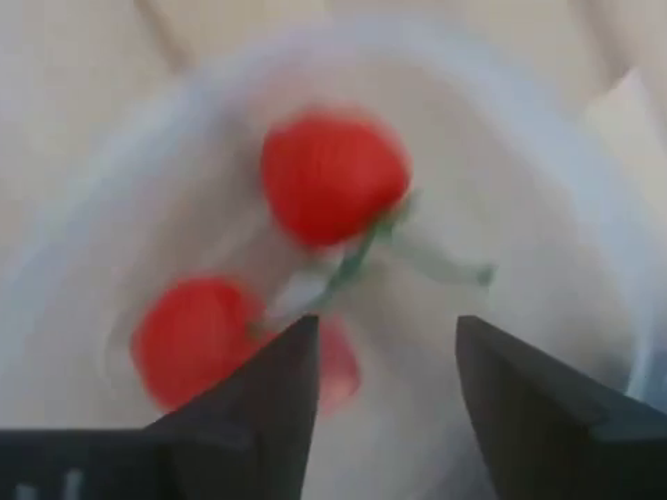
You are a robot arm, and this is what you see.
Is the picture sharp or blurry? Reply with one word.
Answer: Blurry
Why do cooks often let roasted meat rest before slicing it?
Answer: Resting helps the meat hold on to its juices when it is cut.
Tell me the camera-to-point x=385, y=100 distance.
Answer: 15.3 centimeters.
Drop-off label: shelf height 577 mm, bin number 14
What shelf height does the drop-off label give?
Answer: The label gives a shelf height of 577 mm.
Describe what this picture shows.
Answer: Dark gripper fingers reach over a pale round container holding a few red, round, fruit-like items with green stems.
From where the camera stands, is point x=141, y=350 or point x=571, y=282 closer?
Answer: Point x=141, y=350, it seems.
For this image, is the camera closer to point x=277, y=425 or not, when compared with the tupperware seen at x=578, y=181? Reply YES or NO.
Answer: YES.
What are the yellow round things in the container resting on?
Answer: The round things are red, not yellow, and they rest on the bottom of a pale, see-through container.
